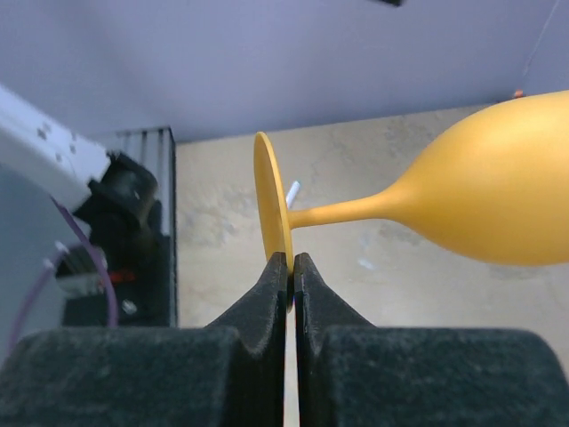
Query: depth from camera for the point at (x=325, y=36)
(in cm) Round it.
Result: Roughly 66 cm from the viewpoint.
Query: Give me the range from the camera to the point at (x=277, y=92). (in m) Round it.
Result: That's 0.72 m.
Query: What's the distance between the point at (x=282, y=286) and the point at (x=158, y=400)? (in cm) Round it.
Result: Approximately 8 cm.
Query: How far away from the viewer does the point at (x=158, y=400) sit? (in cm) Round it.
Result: 3 cm from the camera.
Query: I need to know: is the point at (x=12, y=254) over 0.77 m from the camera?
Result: no
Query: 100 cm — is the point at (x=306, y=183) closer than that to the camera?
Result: yes
